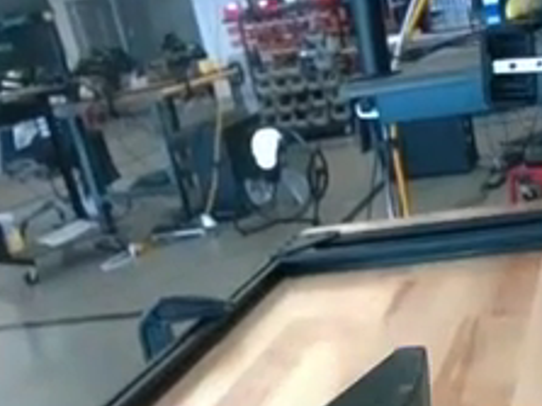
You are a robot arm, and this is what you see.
sensor-to-point <86, 348> distance (meters) ... 2.62
range point <13, 71> to point <86, 348> (meters) ... 1.57
point <110, 295> distance from viewpoint (meters) ... 3.02
point <32, 254> distance from lens (meters) ... 3.65
